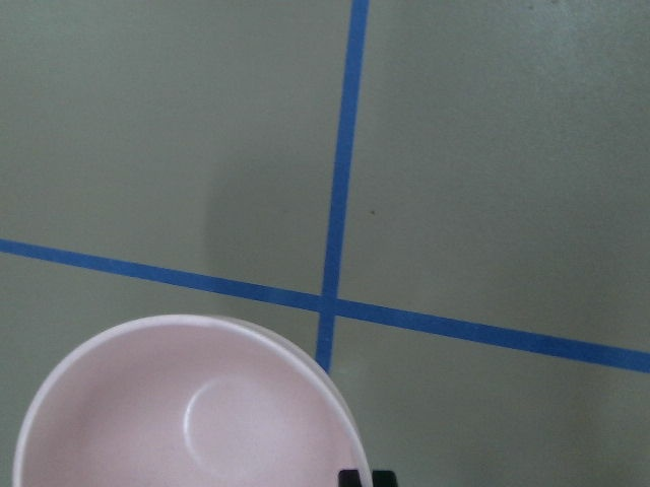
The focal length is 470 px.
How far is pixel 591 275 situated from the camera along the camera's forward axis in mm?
233

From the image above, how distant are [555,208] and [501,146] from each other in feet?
0.137

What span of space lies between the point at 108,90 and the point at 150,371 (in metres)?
0.220

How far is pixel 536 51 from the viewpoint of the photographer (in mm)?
237

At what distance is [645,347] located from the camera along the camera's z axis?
0.227m

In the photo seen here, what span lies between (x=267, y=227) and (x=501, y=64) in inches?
6.26

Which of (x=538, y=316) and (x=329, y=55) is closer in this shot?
(x=538, y=316)

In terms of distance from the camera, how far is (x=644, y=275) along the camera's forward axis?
226 mm

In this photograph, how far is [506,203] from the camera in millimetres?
245

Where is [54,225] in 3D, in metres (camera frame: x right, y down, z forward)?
(-0.200, -0.012, 0.346)

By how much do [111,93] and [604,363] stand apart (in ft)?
1.127

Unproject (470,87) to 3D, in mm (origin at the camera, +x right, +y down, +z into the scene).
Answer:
(77, -82, 248)

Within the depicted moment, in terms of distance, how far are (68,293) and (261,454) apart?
217 millimetres

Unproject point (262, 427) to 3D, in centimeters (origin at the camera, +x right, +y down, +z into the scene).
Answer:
(-2.8, 8.2, 20.8)

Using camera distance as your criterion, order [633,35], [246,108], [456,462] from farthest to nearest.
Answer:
[246,108] → [456,462] → [633,35]

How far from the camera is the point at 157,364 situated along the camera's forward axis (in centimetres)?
19.5

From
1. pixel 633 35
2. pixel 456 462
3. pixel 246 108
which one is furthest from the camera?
pixel 246 108

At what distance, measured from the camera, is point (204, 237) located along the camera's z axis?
0.999 ft

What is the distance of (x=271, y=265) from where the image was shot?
290 mm

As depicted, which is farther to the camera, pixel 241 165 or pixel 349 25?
pixel 241 165

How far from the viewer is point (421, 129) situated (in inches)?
10.13

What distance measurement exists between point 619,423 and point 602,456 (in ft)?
0.062

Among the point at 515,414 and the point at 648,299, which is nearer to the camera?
the point at 648,299
